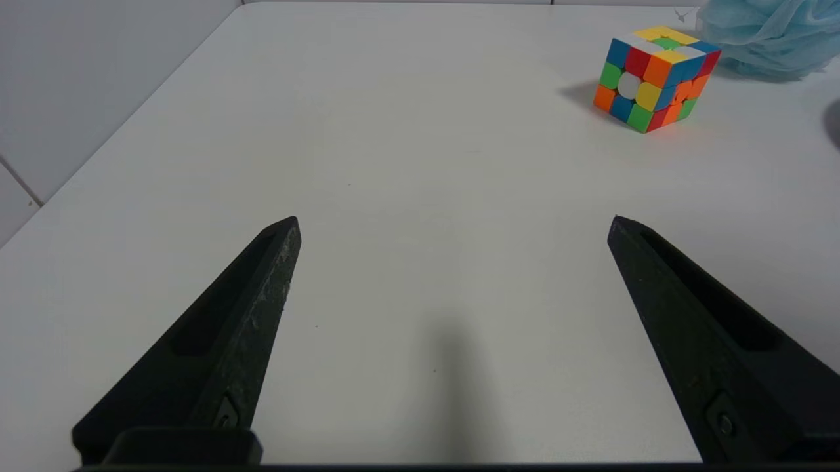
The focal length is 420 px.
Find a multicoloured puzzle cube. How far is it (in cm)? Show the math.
Pixel: (660, 61)
Opposite edges: (634, 128), (673, 30)
Size in pixels = √((673 − 634)² + (128 − 30)²) = 105 px
True size ≈ 7.5 cm
Depth = focal length × true size / size in pixels = 420 × 7.5 / 105 = 30.0 cm
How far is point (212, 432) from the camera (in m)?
0.058
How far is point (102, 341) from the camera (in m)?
0.199
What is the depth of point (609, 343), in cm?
19.7
